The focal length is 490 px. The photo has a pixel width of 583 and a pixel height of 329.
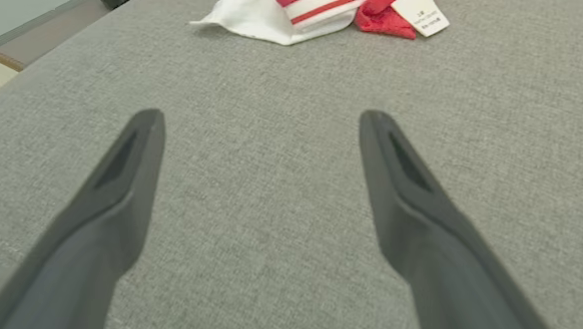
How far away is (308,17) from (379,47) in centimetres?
4.4

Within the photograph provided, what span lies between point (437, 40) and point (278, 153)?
0.425ft

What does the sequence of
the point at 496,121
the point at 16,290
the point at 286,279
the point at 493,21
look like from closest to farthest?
the point at 16,290, the point at 286,279, the point at 496,121, the point at 493,21

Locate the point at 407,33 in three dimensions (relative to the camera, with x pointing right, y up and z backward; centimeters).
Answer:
(6.8, 7.6, -28.7)

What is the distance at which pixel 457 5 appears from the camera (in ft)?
1.06

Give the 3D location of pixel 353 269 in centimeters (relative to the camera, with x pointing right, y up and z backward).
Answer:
(2.3, -3.9, -19.7)

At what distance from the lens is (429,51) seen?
0.28 metres

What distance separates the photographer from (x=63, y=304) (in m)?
0.07

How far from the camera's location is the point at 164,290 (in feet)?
0.63

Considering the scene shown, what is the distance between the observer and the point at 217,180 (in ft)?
0.71

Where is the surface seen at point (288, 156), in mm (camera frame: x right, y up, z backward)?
(-1, 3, -226)

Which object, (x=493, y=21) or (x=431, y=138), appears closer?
(x=431, y=138)

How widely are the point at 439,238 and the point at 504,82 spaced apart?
0.21 m

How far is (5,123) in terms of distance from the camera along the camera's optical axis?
0.24 metres

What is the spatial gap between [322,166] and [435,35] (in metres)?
0.12

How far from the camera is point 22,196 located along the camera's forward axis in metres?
0.22

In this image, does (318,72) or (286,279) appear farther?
(318,72)

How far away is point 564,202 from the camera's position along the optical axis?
0.22 m

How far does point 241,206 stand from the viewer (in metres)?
0.21

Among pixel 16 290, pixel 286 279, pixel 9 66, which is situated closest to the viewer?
pixel 16 290

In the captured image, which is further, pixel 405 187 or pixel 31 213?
pixel 31 213

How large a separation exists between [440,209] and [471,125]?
0.563ft
